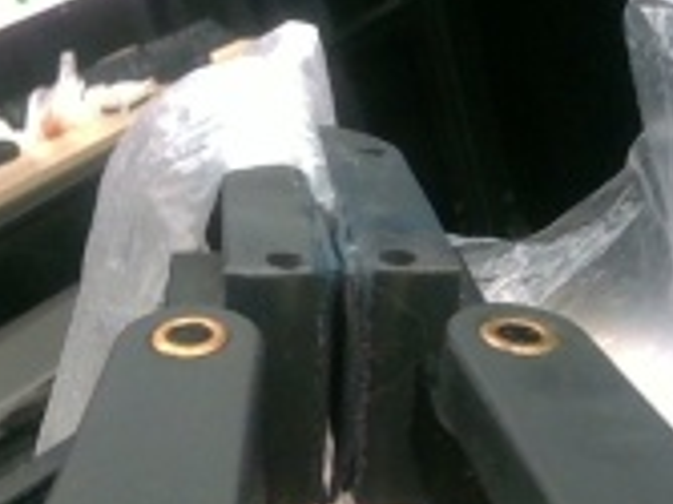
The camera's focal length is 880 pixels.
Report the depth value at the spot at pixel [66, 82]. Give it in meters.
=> 1.34 m
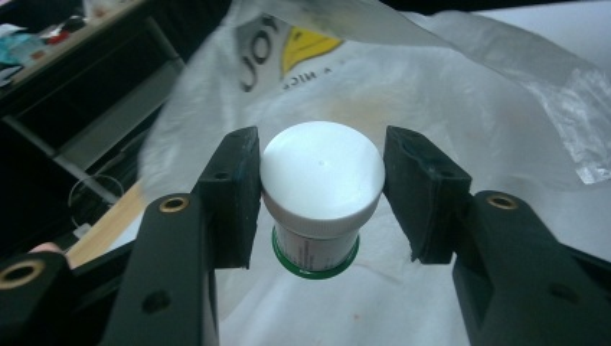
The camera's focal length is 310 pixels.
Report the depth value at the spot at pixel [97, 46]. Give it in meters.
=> 0.94 m
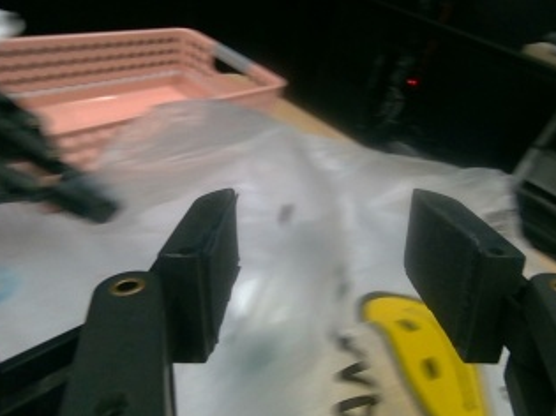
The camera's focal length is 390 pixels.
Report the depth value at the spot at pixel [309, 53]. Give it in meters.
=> 1.53 m
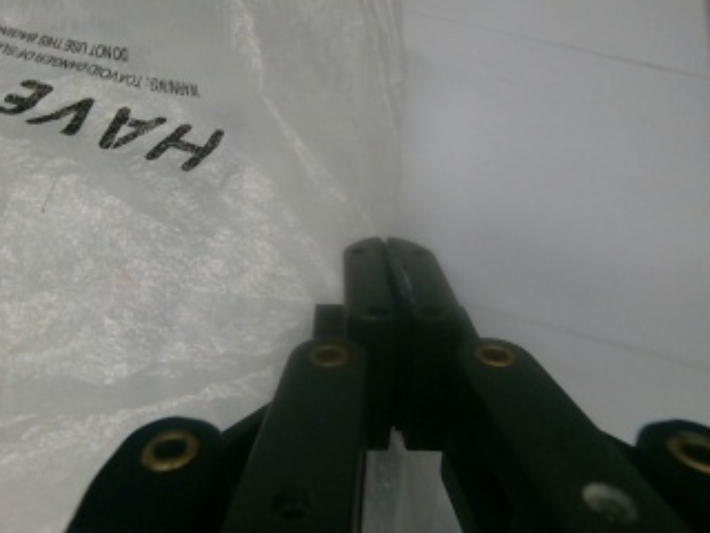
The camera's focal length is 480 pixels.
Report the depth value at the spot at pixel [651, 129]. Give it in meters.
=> 0.15 m
